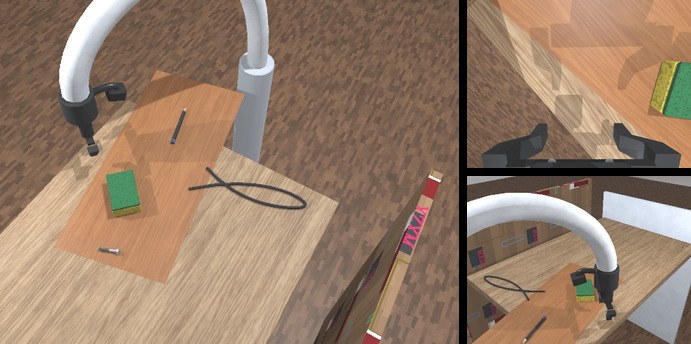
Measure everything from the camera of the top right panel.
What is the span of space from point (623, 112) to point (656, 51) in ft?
0.271

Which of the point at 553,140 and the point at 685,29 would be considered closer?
the point at 685,29

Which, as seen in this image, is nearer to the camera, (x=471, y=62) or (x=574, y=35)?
(x=574, y=35)

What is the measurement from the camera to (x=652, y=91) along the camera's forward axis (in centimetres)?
15.5

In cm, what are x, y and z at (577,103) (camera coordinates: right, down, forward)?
(-0.2, 2.5, 16.0)

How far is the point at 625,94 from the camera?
15.6 cm

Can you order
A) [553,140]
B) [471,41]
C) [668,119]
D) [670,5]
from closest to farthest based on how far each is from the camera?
[670,5] < [668,119] < [471,41] < [553,140]

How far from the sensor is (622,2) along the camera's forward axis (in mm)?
132

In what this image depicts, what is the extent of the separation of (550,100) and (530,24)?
0.295ft

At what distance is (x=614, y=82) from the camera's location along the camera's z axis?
0.153 metres

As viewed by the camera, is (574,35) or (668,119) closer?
(574,35)

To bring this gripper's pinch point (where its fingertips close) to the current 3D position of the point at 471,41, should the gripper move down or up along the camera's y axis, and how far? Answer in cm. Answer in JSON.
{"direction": "up", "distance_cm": 30.6}

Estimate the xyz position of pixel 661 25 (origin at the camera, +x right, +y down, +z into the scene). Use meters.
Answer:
(0.089, -0.064, 0.137)

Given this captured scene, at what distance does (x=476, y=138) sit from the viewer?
3.091ft

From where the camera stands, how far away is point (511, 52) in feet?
0.475

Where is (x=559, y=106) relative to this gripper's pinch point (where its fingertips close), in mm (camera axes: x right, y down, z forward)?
(-26, -16, 37)

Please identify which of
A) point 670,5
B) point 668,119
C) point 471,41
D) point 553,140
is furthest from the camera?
point 553,140

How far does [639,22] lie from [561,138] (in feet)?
3.132

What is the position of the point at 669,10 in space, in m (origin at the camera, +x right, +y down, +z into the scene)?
(0.095, -0.078, 0.133)

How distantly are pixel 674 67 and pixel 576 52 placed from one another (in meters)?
0.102

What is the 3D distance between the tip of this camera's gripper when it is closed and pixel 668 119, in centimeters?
12.3

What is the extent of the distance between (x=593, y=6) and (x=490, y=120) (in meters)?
1.067

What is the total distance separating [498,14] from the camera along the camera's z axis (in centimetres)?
13.5

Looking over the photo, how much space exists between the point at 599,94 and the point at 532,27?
0.108m

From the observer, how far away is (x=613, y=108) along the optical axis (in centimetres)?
16.1

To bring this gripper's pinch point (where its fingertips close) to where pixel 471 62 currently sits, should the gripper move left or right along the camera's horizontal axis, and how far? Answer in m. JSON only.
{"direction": "left", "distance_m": 0.689}

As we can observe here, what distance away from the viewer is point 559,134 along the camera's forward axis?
934mm
